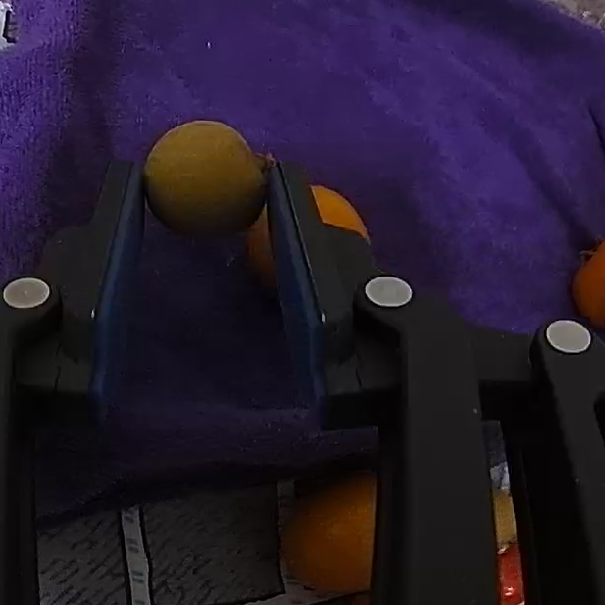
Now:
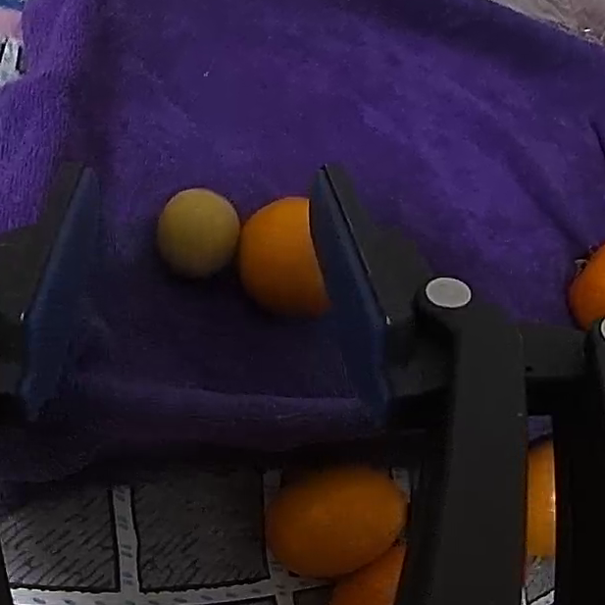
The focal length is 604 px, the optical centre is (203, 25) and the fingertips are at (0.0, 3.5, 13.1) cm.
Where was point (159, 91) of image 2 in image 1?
[161, 64]
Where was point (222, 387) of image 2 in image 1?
[234, 394]
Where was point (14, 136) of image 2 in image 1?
[7, 116]
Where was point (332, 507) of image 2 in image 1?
[359, 523]
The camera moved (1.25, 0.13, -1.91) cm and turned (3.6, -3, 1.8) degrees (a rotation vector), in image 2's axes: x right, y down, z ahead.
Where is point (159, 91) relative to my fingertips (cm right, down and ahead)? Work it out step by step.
Same point in image 1: (161, 64)
Lens distortion: small
With the camera's turn undone = (161, 64) rotated by (-3.6, 3, -1.8) degrees = (194, 103)
Disparity in x = 194 − 159 = 35 px
Pixels from centre = 194 − 203 = -9 px
Depth = (focal length × move right − pixels from centre × move ahead) / disparity = (604 × 1.25 − (-9) × (-1.91)) / 35 = (755 − 17.19) / 35 = 737.81 / 35 = 21.1 cm
Right of the camera = (x − centre x) × depth / focal length = (159 − 203) × 21.1 / 604 = -1.5 cm
Down from the camera = (y − centre y) × depth / focal length = (91 − 25) × 21.1 / 604 = 2.3 cm
Offset = (right, down, depth) − fingertips = (-1.5, 2.3, 21.1) − (0.0, 3.5, 13.1) = (-1.5, -1.2, 8.0) cm
Between the fingers? no
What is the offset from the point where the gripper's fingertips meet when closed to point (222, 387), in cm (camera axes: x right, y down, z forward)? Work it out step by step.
Same point in image 1: (234, 394)
Lens distortion: significant, but it mostly cancels in the depth
With the camera's turn undone = (234, 394) rotated by (-3.6, 3, -1.8) degrees = (281, 448)
Disparity in y = 448 − 387 = 61 px
Pixels from centre = 448 − 25 = 423 px
Depth = (focal length × move down − pixels from centre × move ahead) / disparity = (604 × 0.13 − 423 × (-1.91)) / 61 = (78.52 − (-807.93)) / 61 = 886.45 / 61 = 14.5 cm
Right of the camera ≈ 0.5 cm
Down from the camera ≈ 10.0 cm
Offset = (right, down, depth) − fingertips = (0.5, 10.0, 14.5) − (0.0, 3.5, 13.1) = (0.5, 6.5, 1.4) cm
Between the fingers? no
